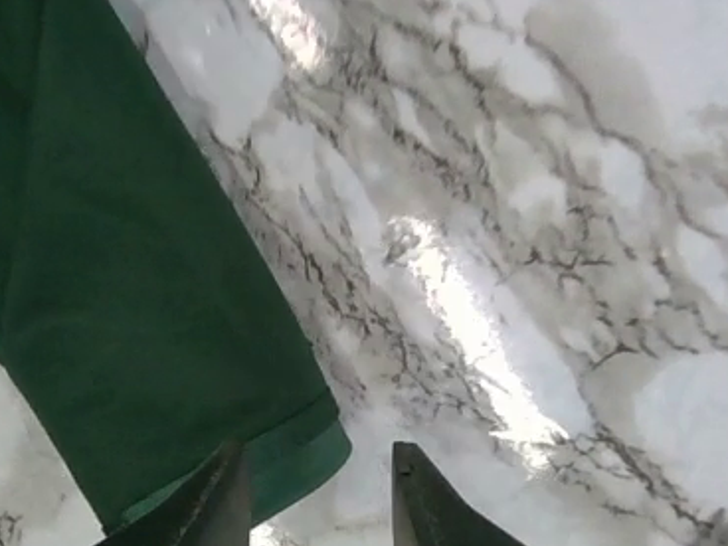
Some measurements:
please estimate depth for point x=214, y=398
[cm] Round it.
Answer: 21 cm
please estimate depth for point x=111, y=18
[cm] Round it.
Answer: 21 cm
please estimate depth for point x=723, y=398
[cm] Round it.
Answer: 25 cm
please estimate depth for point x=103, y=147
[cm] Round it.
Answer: 21 cm
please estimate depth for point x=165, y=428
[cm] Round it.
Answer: 21 cm
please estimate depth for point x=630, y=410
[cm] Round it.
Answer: 25 cm
